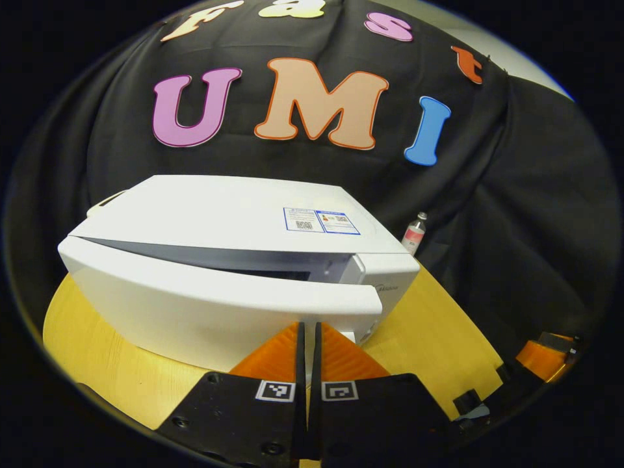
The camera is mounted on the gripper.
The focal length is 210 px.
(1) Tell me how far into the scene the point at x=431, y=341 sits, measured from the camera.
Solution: 32.7 centimetres
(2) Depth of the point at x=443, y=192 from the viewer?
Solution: 66.7 centimetres
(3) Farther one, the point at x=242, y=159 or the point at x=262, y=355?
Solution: The point at x=242, y=159
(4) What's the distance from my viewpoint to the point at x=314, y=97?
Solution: 45.6 centimetres
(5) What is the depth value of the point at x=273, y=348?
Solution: 10.0 centimetres
